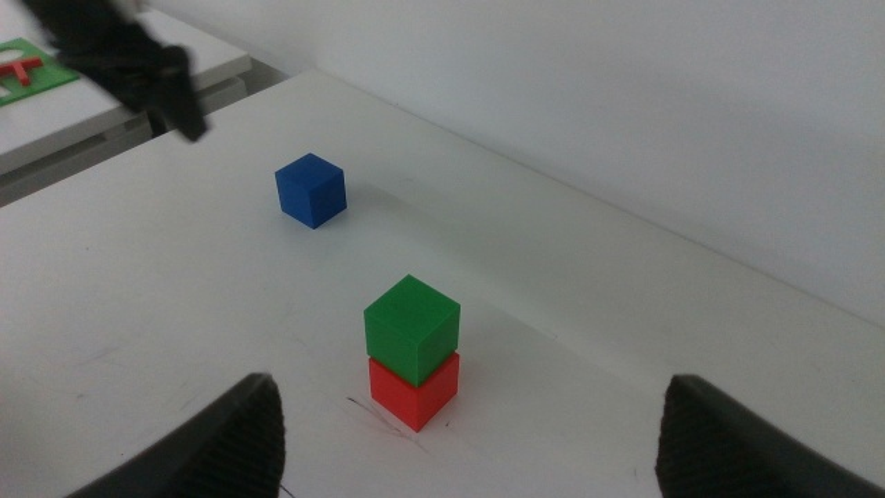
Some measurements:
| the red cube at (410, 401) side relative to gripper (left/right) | left |
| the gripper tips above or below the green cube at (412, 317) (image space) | below |
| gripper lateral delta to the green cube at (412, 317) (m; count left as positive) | 0.03 |
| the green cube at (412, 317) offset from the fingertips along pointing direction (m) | 0.30 |
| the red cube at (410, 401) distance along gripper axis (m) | 0.31 |
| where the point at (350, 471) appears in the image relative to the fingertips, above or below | below |
